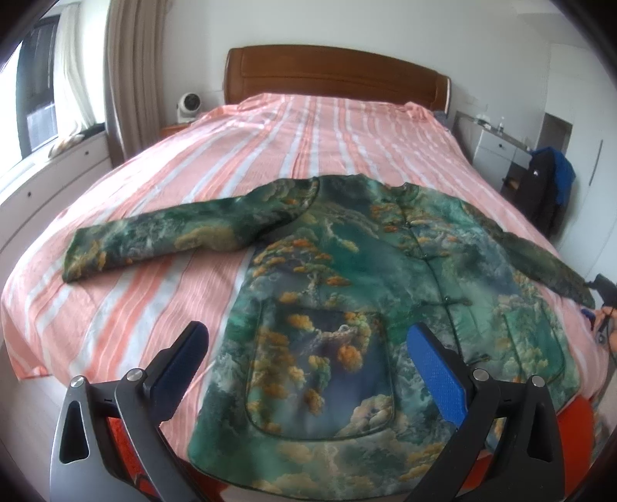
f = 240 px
In camera coordinates, pixel (129, 355) has a depth of 20.0 cm.
The estimated depth of pixel (188, 244) from the camera is 29.7 cm.
In this image, the depth of pixel (293, 158) is roughly 68.3 cm.
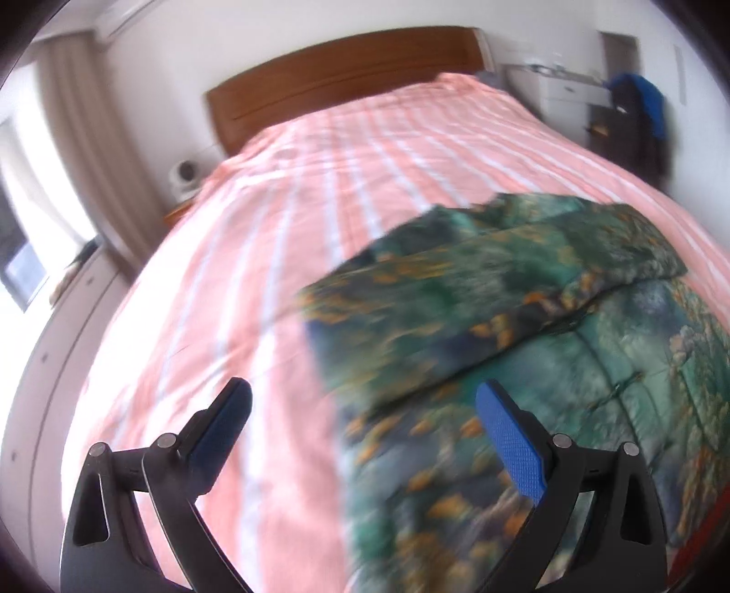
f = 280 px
In camera coordinates, pixel (486, 253) has a depth of 32.0 cm.
The estimated depth of pixel (493, 202) from the camera is 45.8 cm.
In this image, the depth of pixel (310, 126) is roughly 121.5 cm.
